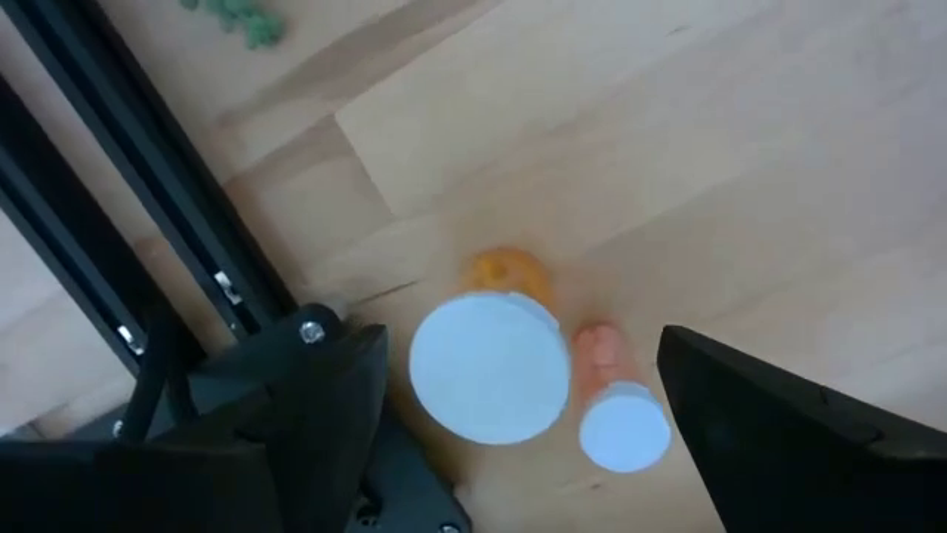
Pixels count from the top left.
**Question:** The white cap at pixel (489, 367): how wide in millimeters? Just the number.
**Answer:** 45

